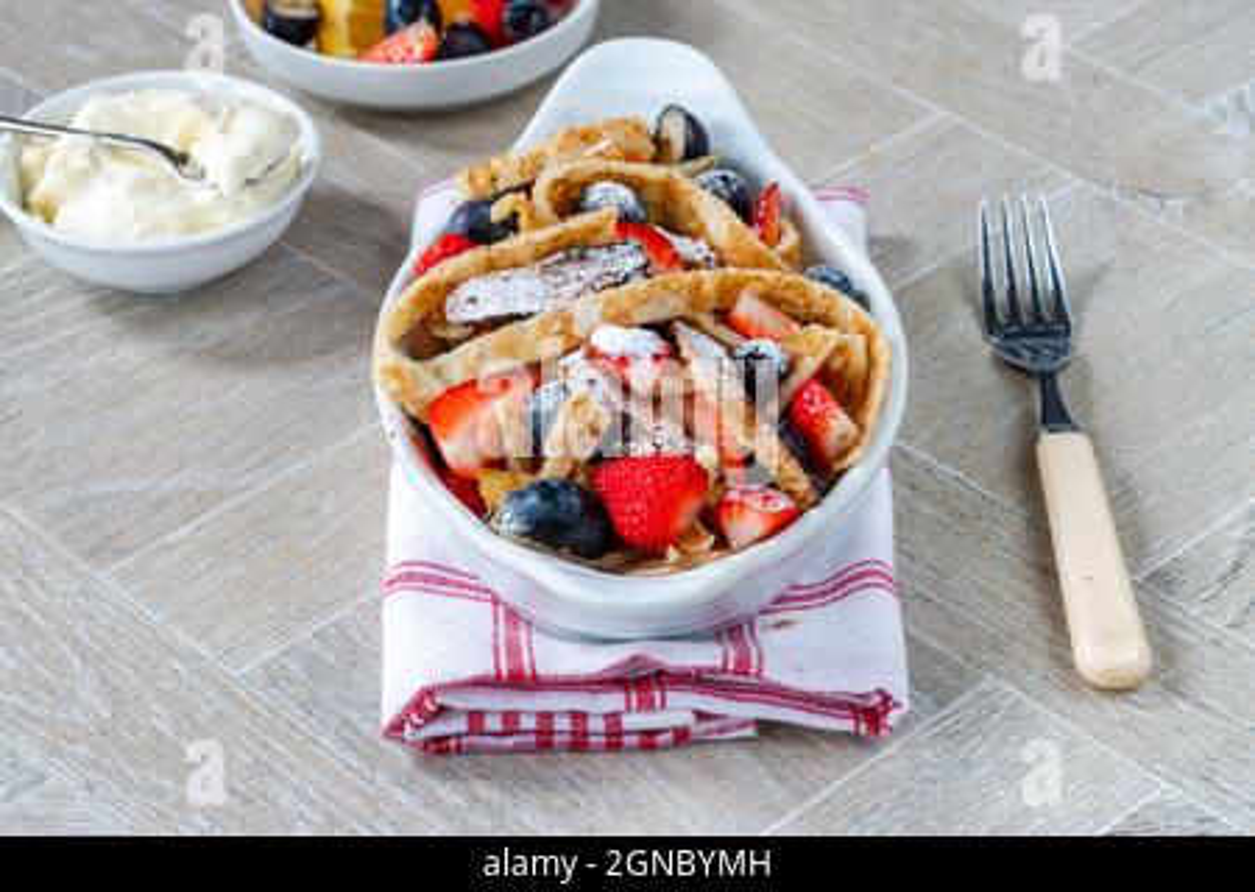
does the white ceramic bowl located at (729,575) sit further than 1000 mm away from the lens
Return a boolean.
false
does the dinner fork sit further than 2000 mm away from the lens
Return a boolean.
false
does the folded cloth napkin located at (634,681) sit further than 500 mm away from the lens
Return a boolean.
true
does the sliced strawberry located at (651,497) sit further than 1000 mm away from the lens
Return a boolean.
false
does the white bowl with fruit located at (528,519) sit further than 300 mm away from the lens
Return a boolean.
true
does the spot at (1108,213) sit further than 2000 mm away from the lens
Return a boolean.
false
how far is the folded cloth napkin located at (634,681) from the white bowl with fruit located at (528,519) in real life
about 51 mm
